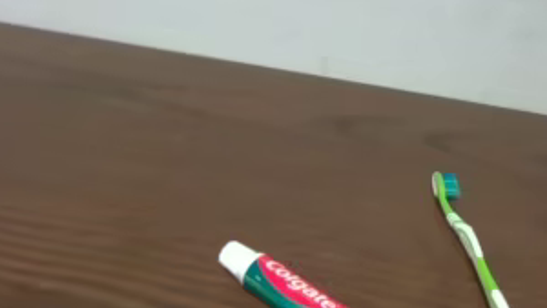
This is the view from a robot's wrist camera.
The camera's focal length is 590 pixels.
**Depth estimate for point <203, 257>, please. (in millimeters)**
From the viewpoint of this photo, point <203, 257> is 371 mm away.

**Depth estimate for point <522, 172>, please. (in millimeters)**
From the viewpoint of this photo, point <522, 172> is 481 mm away.

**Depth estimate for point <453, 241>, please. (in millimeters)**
From the viewpoint of this photo, point <453, 241> is 394 mm away.

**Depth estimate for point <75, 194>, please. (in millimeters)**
From the viewpoint of this photo, point <75, 194> is 424 mm away.

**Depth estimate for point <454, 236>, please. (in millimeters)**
From the viewpoint of this photo, point <454, 236> is 400 mm away.

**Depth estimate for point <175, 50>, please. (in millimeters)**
From the viewpoint of this photo, point <175, 50> is 645 mm away.

